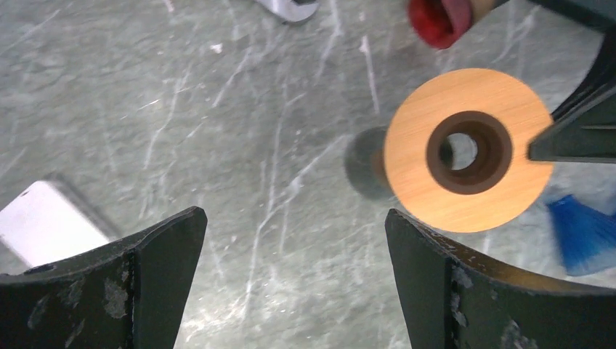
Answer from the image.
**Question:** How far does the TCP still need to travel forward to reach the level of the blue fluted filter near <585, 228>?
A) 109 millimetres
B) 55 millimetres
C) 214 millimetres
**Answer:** A

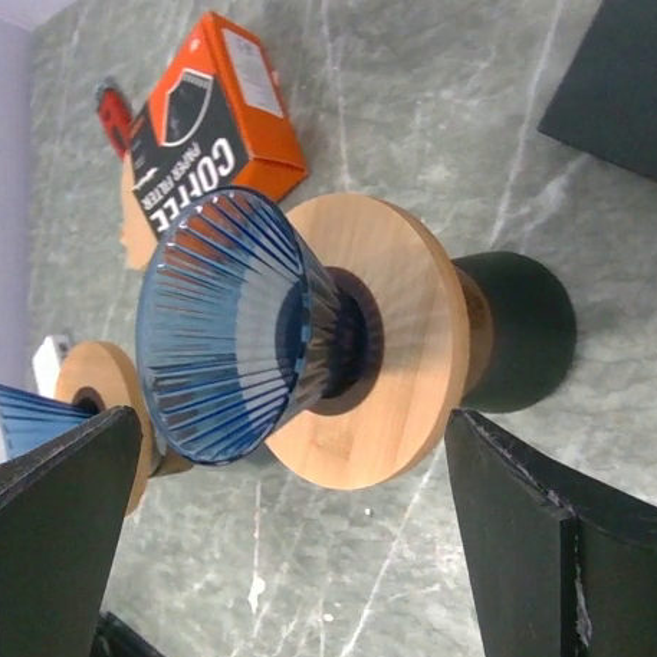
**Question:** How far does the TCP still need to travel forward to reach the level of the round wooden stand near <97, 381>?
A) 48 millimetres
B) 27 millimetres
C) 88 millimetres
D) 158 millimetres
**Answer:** D

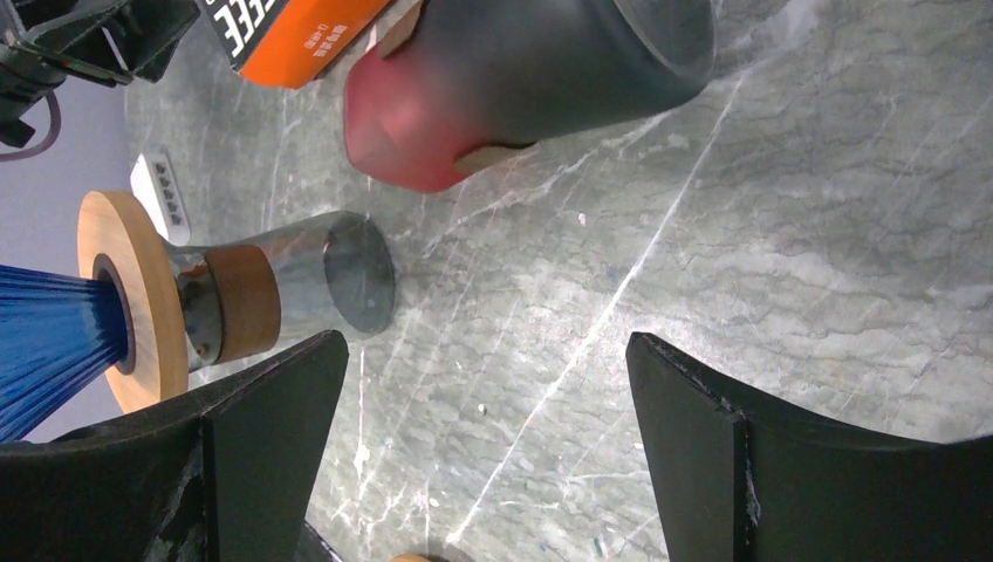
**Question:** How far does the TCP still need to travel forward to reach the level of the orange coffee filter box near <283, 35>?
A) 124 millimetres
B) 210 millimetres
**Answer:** B

